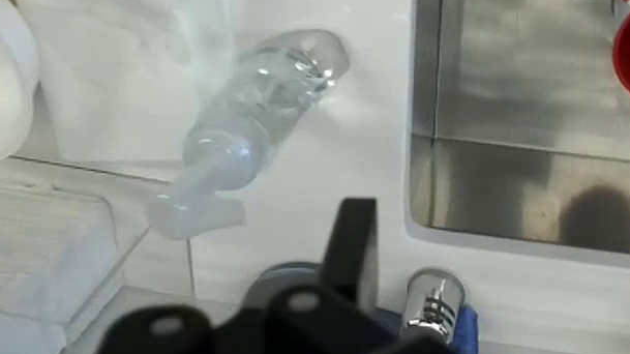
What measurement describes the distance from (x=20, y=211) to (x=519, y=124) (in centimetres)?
41.8

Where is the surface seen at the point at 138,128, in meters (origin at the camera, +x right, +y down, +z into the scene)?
(-0.126, -0.036, 0.577)

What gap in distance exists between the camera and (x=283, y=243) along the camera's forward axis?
606 mm

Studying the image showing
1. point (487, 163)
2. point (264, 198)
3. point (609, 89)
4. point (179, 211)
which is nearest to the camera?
point (179, 211)

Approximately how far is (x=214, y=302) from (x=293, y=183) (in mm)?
149

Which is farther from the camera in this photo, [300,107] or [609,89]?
[609,89]

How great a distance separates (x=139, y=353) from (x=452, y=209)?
0.522 metres

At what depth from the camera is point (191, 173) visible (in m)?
0.413

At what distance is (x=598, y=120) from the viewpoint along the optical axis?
25.70 inches

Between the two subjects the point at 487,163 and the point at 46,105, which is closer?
the point at 46,105

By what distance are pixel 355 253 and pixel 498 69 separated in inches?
21.98

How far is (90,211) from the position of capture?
2.046 ft

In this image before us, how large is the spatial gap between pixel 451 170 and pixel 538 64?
12.1 cm

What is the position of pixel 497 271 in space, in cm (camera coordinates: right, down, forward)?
(13.7, 7.2, 56.1)

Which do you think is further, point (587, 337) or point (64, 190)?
point (64, 190)

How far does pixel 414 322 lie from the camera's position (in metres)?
0.541

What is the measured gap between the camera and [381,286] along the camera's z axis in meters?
0.601

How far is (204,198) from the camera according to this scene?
42.4 cm

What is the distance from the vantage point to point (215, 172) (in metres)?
0.411

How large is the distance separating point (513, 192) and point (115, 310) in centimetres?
34.3

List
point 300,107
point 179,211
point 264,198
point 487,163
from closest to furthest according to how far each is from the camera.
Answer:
1. point 179,211
2. point 300,107
3. point 264,198
4. point 487,163

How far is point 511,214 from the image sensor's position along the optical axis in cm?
60.3

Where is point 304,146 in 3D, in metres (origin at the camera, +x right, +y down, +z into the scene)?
(-0.006, -0.022, 0.553)
